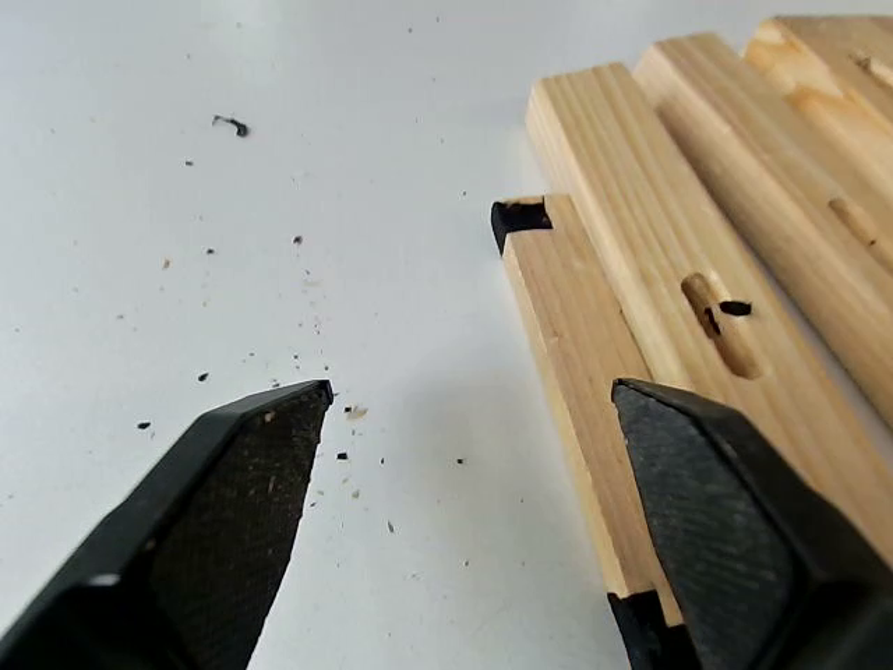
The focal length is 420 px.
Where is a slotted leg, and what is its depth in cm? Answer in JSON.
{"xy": [696, 264], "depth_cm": 12.5}
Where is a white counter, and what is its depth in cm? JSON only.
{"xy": [209, 253], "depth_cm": 14.1}
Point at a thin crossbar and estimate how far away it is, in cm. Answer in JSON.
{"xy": [581, 390], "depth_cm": 11.6}
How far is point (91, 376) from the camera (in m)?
0.120
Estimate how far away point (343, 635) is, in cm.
9.6
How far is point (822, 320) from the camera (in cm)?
13.3
